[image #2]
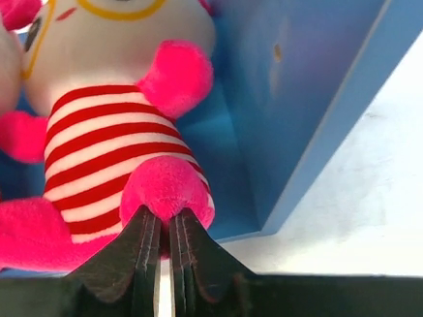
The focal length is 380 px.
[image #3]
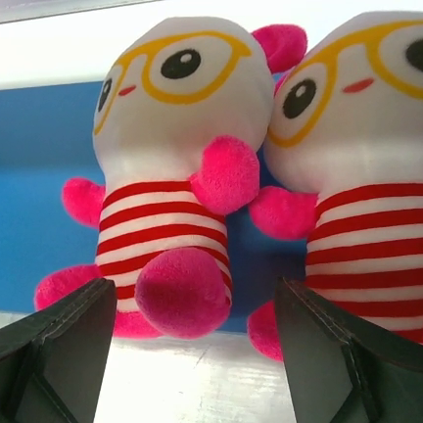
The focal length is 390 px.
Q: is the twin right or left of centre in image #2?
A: left
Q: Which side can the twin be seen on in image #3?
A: right
